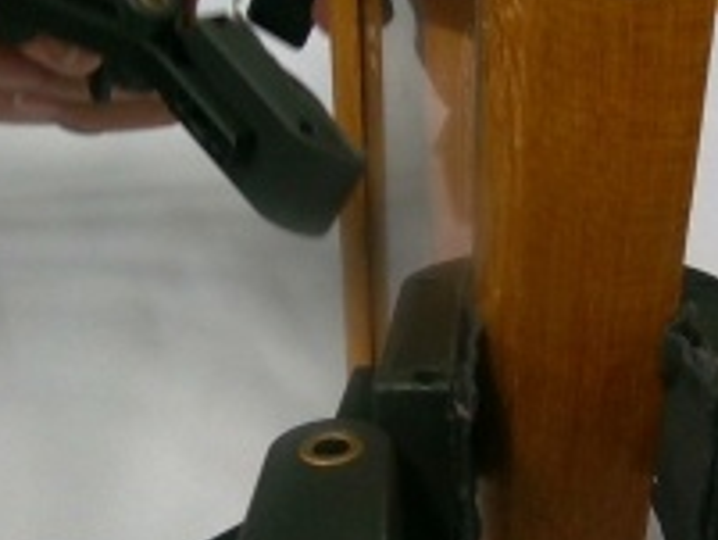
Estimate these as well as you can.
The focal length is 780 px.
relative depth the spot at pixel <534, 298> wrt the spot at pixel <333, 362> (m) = -0.204
